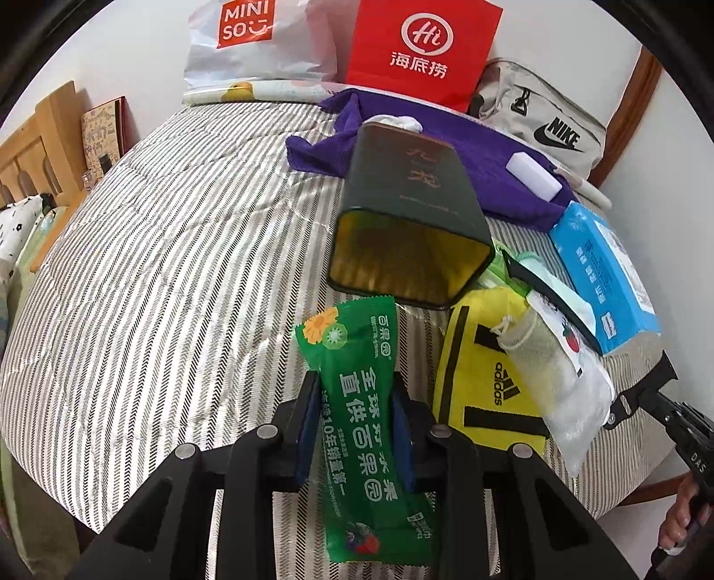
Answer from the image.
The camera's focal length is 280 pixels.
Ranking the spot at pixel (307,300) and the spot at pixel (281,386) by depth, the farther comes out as the spot at pixel (307,300).
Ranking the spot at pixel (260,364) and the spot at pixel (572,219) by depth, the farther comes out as the spot at pixel (572,219).
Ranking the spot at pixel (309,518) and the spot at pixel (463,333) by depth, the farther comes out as the spot at pixel (463,333).
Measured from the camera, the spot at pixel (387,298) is 12.1 cm away.
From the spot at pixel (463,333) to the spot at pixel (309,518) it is 12.3 cm.
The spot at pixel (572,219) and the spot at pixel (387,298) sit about 25.1 cm from each other.
